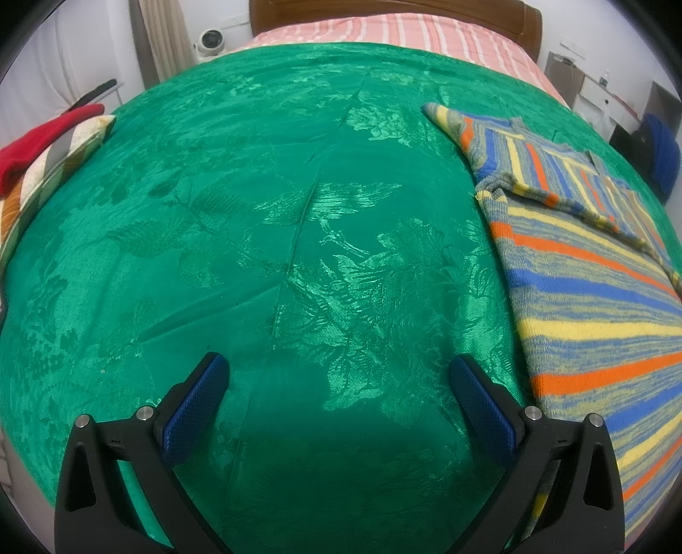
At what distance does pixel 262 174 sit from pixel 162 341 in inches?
4.45

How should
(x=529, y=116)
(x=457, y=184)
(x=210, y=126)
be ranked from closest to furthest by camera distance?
(x=457, y=184) → (x=210, y=126) → (x=529, y=116)

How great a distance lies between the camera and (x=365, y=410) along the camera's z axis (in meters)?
0.091

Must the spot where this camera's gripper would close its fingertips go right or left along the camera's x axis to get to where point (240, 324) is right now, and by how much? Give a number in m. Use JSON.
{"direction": "left", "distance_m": 0.042}

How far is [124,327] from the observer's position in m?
0.102

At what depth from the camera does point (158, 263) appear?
12.0cm

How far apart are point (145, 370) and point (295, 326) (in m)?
0.077

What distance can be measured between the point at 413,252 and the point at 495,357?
0.065 metres

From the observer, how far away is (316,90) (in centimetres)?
22.8

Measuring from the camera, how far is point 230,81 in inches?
10.74

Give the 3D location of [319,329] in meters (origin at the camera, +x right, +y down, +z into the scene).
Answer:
(-0.008, 0.019, 0.106)

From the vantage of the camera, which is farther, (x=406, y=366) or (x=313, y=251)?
(x=313, y=251)

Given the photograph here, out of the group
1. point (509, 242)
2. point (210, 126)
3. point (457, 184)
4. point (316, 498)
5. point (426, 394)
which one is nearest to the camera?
point (316, 498)

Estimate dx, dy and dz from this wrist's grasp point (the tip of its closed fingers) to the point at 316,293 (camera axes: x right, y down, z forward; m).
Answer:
(-0.009, -0.030, -0.018)

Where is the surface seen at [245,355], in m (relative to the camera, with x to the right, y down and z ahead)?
(-0.038, 0.030, 0.100)

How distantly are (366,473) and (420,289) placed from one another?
8.2cm

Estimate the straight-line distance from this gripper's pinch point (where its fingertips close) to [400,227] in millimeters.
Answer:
71

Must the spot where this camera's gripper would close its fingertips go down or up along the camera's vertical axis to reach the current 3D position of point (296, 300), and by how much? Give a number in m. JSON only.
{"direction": "up", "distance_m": 0.027}

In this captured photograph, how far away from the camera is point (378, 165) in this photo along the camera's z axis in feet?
0.516

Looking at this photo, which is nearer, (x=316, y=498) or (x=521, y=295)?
(x=316, y=498)

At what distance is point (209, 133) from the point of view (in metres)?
0.182

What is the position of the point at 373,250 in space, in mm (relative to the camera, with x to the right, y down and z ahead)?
(17, -16, 124)

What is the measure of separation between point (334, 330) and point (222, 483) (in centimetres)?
8.1

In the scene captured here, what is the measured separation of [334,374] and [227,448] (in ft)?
0.175

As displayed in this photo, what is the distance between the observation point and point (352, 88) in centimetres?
23.5

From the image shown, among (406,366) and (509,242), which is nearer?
(406,366)

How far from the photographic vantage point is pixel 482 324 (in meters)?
0.108
